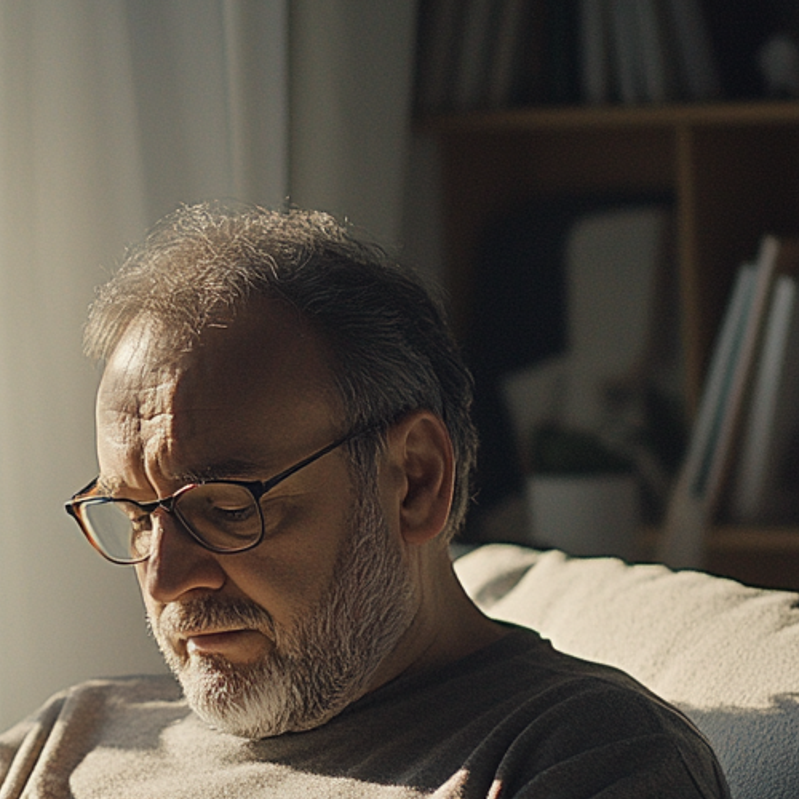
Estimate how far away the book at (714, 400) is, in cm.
250.8
